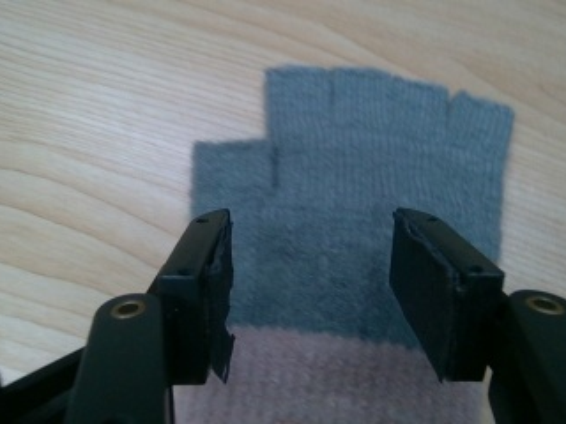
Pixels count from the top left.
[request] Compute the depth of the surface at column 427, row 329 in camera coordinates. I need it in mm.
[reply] 81 mm.
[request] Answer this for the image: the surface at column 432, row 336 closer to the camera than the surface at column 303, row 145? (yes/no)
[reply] Yes.
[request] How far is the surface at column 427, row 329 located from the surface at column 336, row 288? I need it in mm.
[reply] 51 mm.
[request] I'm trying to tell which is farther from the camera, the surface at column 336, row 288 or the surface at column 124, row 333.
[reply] The surface at column 336, row 288.
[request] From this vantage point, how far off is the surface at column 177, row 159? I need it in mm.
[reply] 147 mm.
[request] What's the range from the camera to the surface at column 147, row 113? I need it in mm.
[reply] 154 mm.
